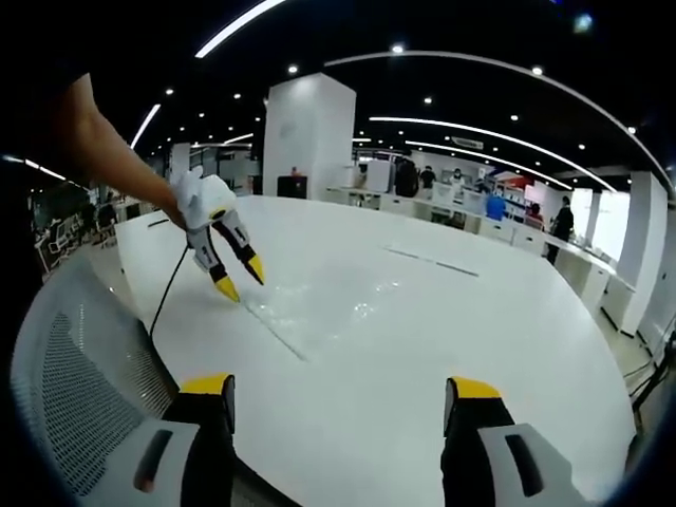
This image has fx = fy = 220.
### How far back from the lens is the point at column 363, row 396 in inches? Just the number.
7.9

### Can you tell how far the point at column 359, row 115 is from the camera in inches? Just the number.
162.9

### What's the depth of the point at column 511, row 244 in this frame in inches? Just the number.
69.7

